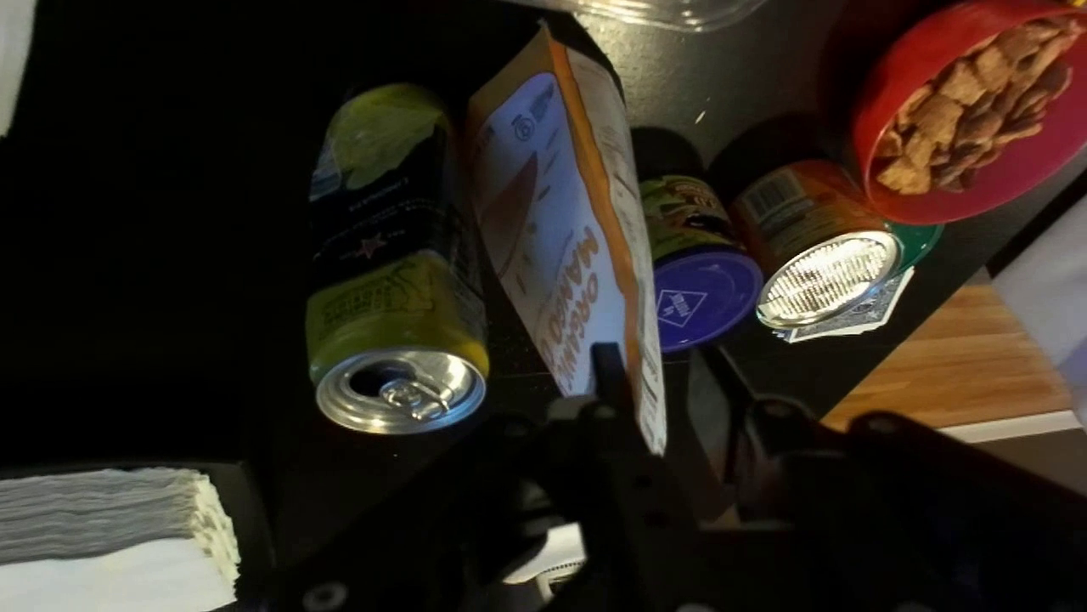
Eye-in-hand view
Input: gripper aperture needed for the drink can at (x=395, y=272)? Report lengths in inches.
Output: Around 2.2 in, I'd say.
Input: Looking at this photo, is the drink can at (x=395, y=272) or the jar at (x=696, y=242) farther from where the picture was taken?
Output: It's the jar.
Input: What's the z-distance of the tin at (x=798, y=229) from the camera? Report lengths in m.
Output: Its depth is about 0.333 m.
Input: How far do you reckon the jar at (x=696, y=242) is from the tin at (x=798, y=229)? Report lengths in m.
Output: I'd say 0.066 m.
